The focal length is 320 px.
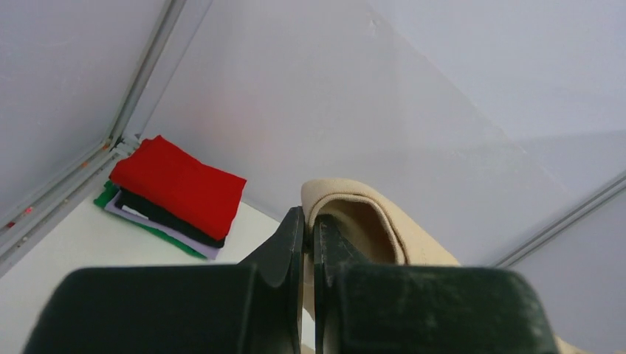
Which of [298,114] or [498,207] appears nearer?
[298,114]

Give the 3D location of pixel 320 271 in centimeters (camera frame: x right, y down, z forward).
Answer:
(0.2, 2.3, 7.8)

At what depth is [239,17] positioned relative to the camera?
0.69m

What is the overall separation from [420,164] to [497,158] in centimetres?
21.7

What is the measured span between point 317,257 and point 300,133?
754 mm

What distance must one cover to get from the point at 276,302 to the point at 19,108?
1.720 feet

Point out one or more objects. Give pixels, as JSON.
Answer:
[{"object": "beige t-shirt", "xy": [355, 214]}]

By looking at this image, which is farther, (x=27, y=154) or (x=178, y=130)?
(x=178, y=130)

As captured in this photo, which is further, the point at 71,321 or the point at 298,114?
the point at 298,114

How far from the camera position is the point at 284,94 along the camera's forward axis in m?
0.78

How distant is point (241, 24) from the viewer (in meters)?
0.70

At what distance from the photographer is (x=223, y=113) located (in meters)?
0.80

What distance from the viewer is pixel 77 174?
2.156 feet

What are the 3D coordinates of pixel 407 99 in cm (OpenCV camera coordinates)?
(23.6, -19.4, 79.2)

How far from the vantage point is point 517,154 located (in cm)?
87.5

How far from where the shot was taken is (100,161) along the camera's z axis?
0.73 meters

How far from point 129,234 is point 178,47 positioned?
42.3 centimetres

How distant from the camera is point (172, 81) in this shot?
2.483 feet
